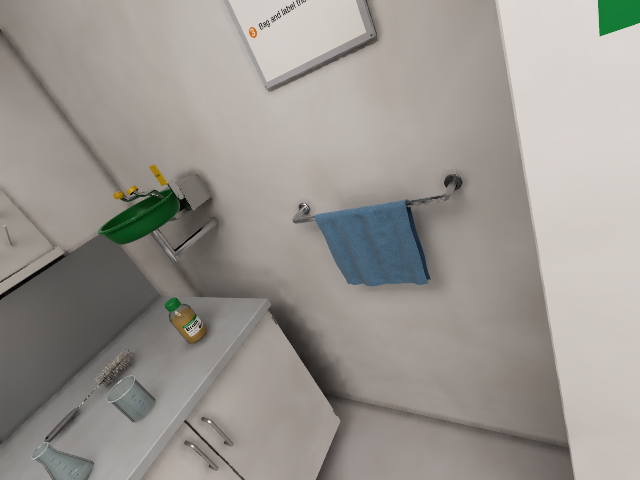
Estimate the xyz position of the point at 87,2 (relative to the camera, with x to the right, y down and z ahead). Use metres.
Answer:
(-0.704, -0.719, 1.040)

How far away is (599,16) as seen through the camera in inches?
10.79

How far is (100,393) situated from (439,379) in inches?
49.45

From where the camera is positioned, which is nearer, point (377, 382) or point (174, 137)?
point (174, 137)

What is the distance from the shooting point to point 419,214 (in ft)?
3.157

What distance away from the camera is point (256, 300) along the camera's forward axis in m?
1.280

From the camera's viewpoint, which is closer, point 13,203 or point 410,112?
point 410,112

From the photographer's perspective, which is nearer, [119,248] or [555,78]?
[555,78]

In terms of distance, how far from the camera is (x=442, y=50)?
706 millimetres

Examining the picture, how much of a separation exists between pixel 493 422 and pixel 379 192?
1.098 metres

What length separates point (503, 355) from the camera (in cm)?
114.0

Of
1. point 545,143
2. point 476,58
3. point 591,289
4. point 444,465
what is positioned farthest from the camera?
point 444,465

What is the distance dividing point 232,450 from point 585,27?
4.270 feet

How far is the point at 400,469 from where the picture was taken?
1445 millimetres

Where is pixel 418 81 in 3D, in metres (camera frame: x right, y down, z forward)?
(0.218, -0.351, 0.761)

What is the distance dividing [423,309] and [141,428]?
3.047 ft

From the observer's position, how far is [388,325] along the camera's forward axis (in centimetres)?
131.6

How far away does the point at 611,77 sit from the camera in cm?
29.3

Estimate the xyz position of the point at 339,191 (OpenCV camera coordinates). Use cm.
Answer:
(5.9, -14.7, 103.9)

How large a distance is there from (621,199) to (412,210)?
2.049 feet

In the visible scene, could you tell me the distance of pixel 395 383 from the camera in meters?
1.538

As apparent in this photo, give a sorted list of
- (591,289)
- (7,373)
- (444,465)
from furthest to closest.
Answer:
(444,465) > (7,373) > (591,289)

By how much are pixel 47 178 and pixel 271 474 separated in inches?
56.48
